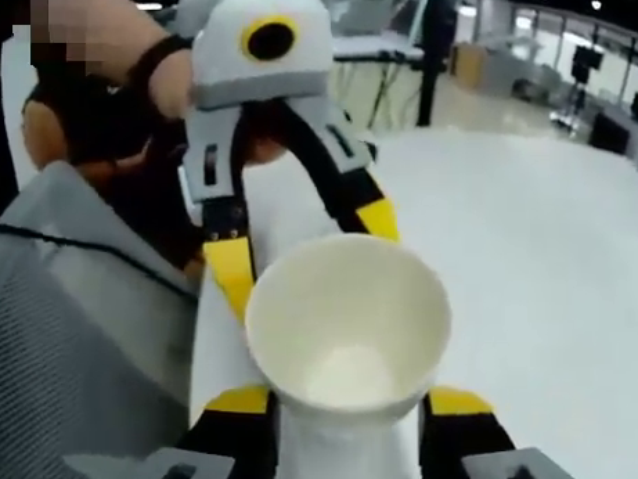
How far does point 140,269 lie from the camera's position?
0.22m

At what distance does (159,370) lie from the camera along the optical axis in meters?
0.19

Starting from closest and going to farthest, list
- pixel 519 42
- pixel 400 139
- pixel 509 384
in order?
pixel 509 384
pixel 400 139
pixel 519 42

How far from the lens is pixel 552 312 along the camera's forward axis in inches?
8.07

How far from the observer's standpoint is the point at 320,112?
0.504 feet

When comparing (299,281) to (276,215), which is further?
(276,215)

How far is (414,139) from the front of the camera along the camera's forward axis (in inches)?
18.55

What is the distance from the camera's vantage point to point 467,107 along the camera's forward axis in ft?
10.98

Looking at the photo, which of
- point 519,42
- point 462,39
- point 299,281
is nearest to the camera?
point 299,281

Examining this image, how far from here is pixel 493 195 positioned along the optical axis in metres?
0.34

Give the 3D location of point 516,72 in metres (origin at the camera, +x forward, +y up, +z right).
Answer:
(3.566, 2.940, 3.246)

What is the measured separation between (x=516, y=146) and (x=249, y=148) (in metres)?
0.55

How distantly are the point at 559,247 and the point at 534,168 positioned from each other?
0.23 m

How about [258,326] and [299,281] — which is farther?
[299,281]

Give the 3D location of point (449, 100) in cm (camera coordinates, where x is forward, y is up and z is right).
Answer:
(350.9, 198.9, 176.5)

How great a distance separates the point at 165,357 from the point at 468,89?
5.40 metres

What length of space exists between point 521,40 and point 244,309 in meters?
5.88

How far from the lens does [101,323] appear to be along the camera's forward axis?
0.17 meters

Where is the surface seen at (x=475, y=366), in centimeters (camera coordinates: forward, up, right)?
(18.1, -9.3, 11.5)

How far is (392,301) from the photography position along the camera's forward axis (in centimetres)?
11.1

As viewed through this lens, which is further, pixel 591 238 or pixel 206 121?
pixel 591 238

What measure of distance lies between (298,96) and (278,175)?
0.24m

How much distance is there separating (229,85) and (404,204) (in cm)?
25.1
